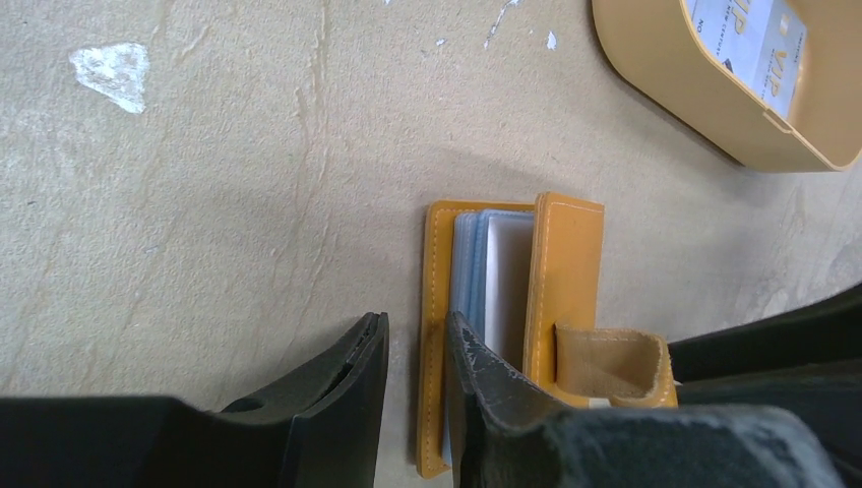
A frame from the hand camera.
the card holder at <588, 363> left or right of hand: Right
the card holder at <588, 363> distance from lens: 12.6 cm
